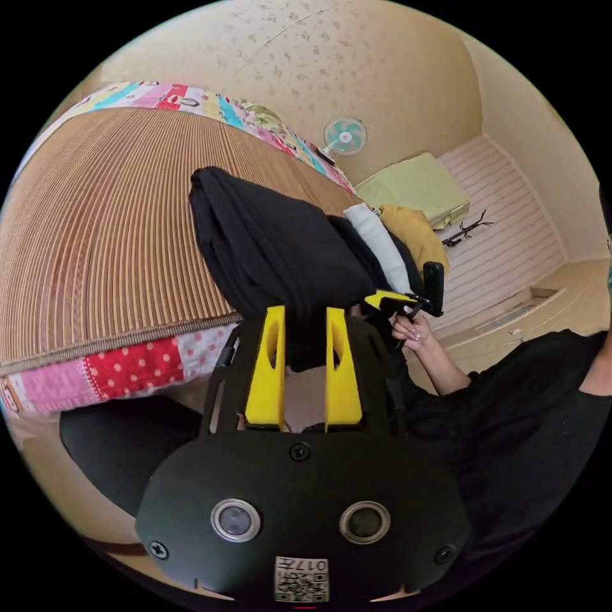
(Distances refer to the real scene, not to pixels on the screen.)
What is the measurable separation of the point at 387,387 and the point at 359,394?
0.014 metres

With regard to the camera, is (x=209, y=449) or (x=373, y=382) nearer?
(x=209, y=449)

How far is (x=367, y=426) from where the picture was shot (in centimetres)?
5.8

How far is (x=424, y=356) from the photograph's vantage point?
0.391m

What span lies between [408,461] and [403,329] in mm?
370

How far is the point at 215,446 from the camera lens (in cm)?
4.4

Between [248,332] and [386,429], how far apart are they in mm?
82

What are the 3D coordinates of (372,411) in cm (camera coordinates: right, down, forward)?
(2.5, 3.9, 6.3)

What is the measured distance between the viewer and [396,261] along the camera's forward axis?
17.43 inches

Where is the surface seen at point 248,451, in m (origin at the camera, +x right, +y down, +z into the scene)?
(-0.019, 0.043, 0.044)

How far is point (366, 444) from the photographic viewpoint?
0.154 ft

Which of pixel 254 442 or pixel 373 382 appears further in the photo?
pixel 373 382

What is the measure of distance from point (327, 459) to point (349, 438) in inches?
0.40

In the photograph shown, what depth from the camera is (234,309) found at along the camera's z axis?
0.680 ft

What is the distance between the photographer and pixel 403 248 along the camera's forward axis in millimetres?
458

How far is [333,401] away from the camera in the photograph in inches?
2.66

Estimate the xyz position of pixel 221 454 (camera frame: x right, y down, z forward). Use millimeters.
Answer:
(-28, 45, 42)

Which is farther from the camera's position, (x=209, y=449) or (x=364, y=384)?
(x=364, y=384)

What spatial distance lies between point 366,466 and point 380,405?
0.028 m

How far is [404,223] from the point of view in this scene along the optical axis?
0.445 meters
